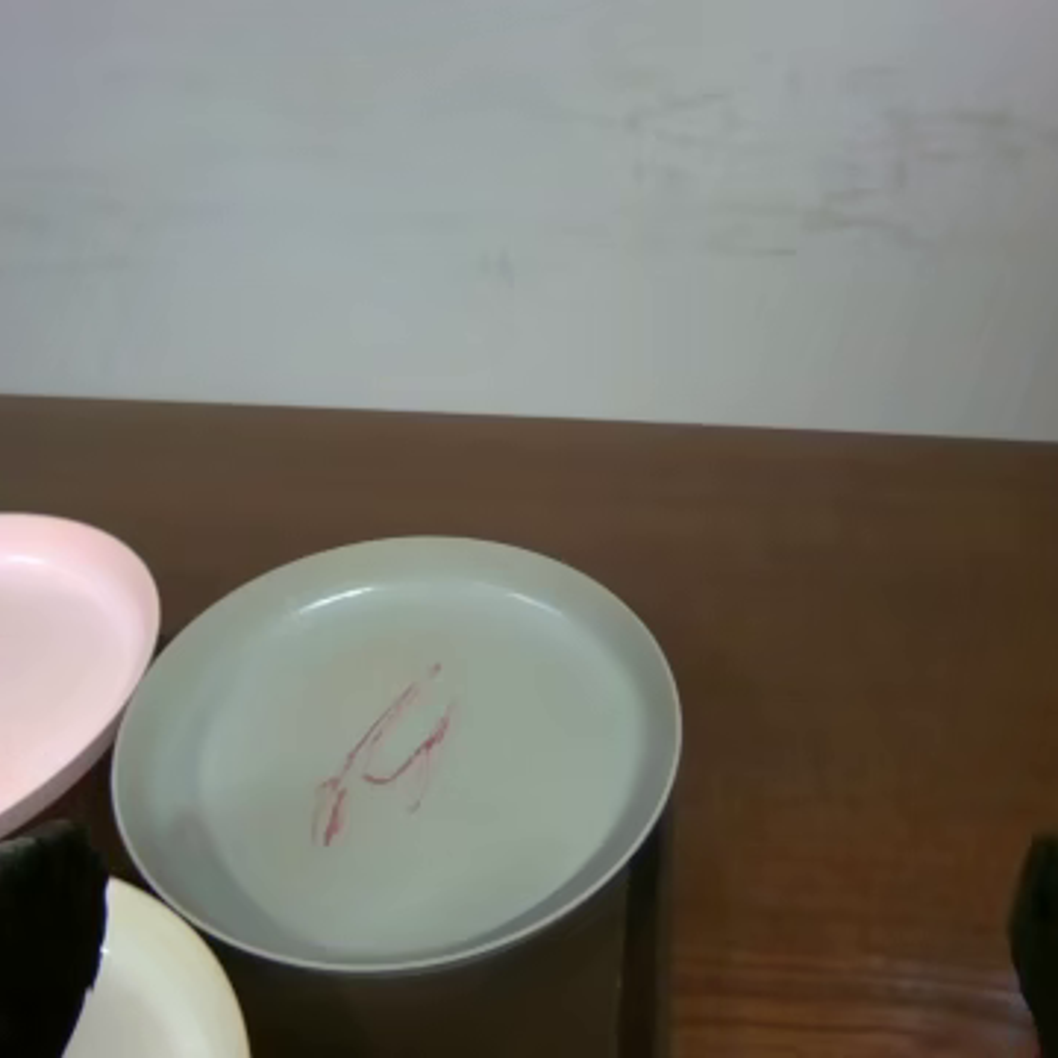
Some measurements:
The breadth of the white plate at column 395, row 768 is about 7.2 in.
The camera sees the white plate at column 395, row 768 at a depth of 12.9 in.
